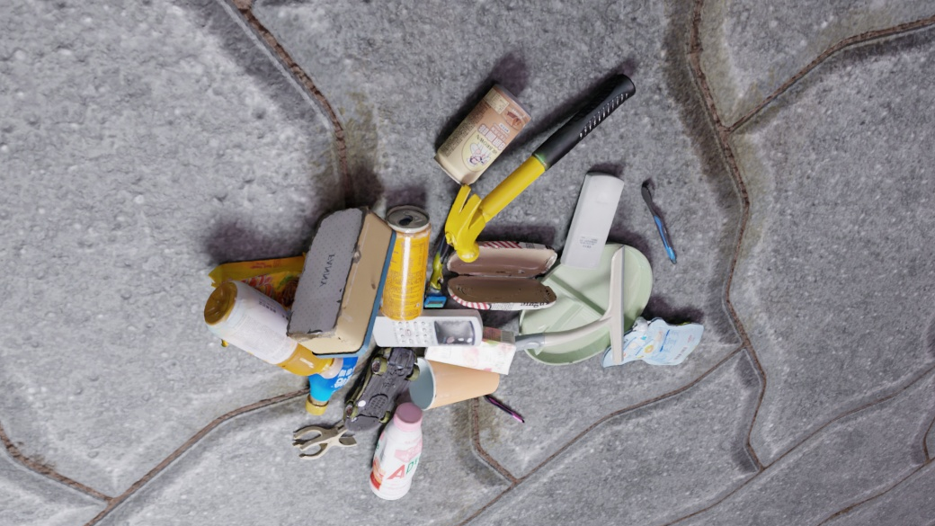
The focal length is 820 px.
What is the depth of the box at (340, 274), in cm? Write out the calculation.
Edges: (360, 208), (323, 356)
Physical size ≈ 17.7 cm
Apparent size = √((360 − 323)² + (356 − 208)²) = 153 px
Distance from the camera = focal length × physical size ÷ apparent size = 820 × 17.7 ÷ 153 = 94.9 cm
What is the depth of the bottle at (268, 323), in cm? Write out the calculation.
Edges: (208, 297), (339, 369)
Physical size ≈ 17.8 cm
Apparent size = √((339 − 208)² + (369 − 297)²) = 149 px
Distance from the camera = focal length × physical size ÷ apparent size = 820 × 17.8 ÷ 149 = 98.0 cm
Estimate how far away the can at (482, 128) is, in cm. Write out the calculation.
Edges: (515, 99), (447, 174)
Physical size ≈ 12.0 cm
Apparent size = √((515 − 447)² + (174 − 99)²) = 101 px
Distance from the camera = focal length × physical size ÷ apparent size = 820 × 12.0 ÷ 101 = 97.4 cm
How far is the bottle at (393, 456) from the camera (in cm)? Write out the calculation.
Edges: (411, 402), (384, 499)
Physical size ≈ 15.2 cm
Apparent size = √((411 − 384)² + (499 − 402)²) = 101 px
Distance from the camera = focal length × physical size ÷ apparent size = 820 × 15.2 ÷ 101 = 123.4 cm
